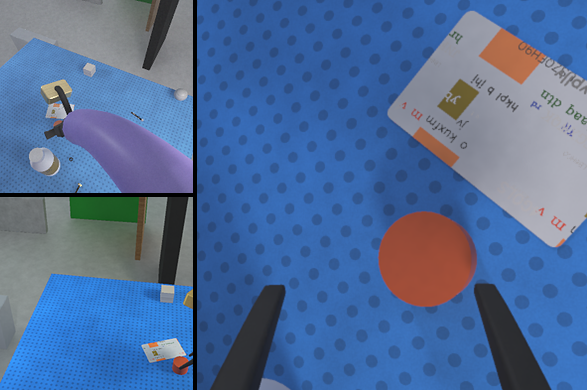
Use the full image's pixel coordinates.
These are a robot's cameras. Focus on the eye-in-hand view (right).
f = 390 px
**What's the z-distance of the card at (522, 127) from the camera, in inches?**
5.9 in

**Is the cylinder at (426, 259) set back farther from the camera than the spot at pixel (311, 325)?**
nope

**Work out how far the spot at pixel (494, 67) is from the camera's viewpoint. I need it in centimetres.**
15.5 cm

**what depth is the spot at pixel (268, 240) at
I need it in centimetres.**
17.5 cm

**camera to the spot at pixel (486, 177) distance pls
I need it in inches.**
5.9 in

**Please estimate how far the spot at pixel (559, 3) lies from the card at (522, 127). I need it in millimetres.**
49 mm

